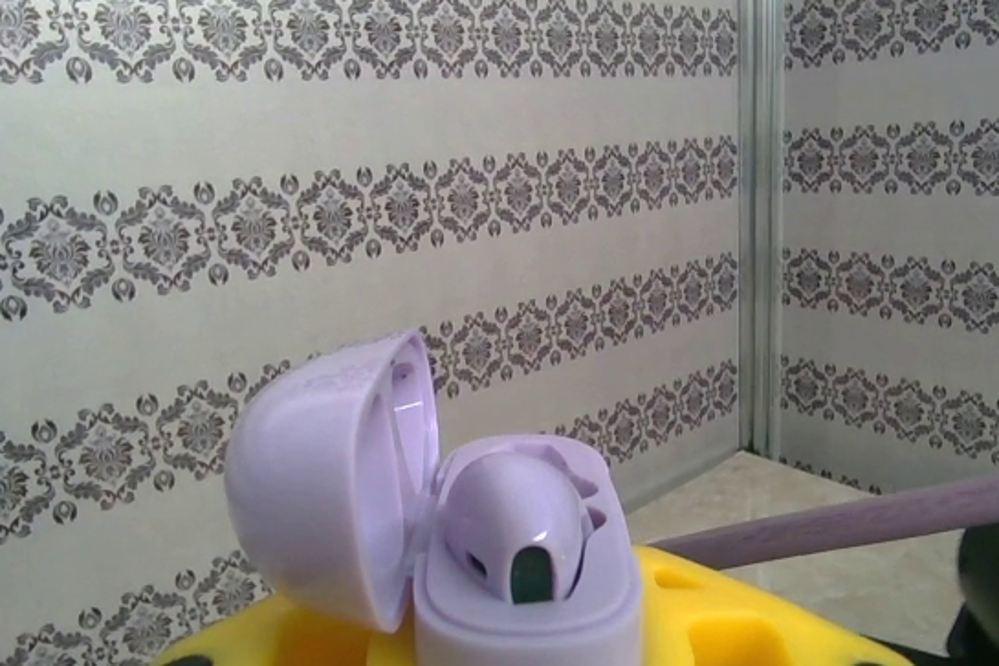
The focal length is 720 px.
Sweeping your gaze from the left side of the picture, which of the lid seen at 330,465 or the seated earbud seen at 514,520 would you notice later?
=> The seated earbud.
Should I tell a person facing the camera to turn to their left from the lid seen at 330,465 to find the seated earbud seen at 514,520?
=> Yes.
